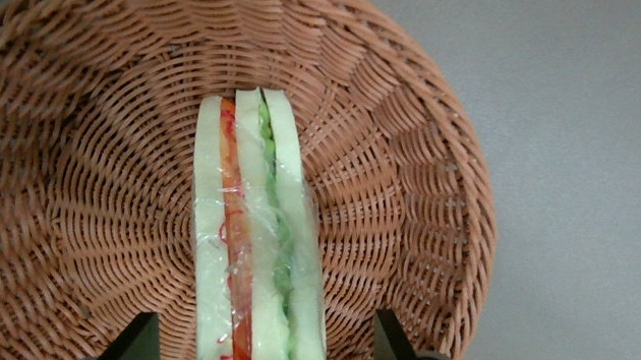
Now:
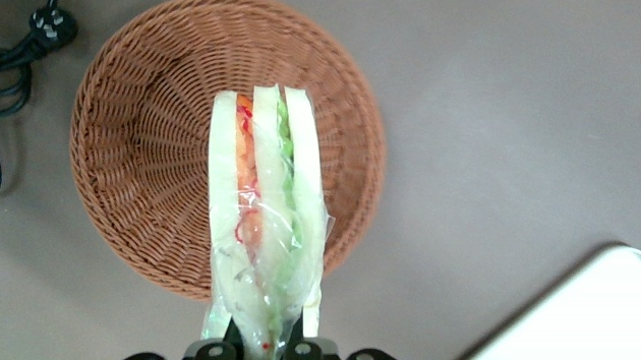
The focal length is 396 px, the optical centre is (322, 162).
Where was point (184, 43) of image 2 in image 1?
[125, 43]
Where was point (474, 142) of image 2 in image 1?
[616, 203]
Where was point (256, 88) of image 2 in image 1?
moved
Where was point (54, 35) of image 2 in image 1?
out of view
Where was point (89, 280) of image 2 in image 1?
out of view
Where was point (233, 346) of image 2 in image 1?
on the gripper
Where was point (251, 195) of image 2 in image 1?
moved
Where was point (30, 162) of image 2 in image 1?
out of view
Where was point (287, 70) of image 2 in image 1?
[313, 90]
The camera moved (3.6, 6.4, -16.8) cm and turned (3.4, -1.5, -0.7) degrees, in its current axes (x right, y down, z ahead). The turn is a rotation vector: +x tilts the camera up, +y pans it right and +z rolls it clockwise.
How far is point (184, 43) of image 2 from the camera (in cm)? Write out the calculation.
Match in image 1: (125, 43)
Lens distortion: small
Without the rotation = (125, 43) rotated by (-3.4, 1.5, 0.7) degrees = (142, 67)
Disparity in x = 142 − 184 = -42 px
Pixels from centre = 142 − 322 = -180 px
Depth = (focal length × move right − pixels from centre × move ahead) / disparity = (396 × 3.6 − (-180) × (-16.8)) / (-42) = (1425.6 − 3024) / (-42) = -1598.4 / (-42) = 38.1 cm
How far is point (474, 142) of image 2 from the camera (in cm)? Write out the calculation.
Match in image 1: (616, 203)
Lens distortion: small
Without the rotation = (616, 203) rotated by (-3.4, 1.5, 0.7) degrees = (634, 232)
Disparity in x = 634 − 474 = 160 px
Pixels from centre = 634 − 322 = 312 px
Depth = (focal length × move right − pixels from centre × move ahead) / disparity = (396 × 3.6 − 312 × (-16.8)) / 160 = (1425.6 − (-5241.6)) / 160 = 6667.2 / 160 = 41.7 cm
